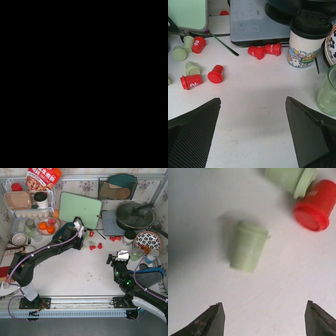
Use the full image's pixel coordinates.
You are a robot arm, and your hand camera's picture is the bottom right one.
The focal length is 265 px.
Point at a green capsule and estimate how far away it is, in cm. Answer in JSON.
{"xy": [248, 246], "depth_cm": 23.5}
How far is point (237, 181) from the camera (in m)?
0.26
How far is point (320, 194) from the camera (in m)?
0.24
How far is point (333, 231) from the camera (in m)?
0.26
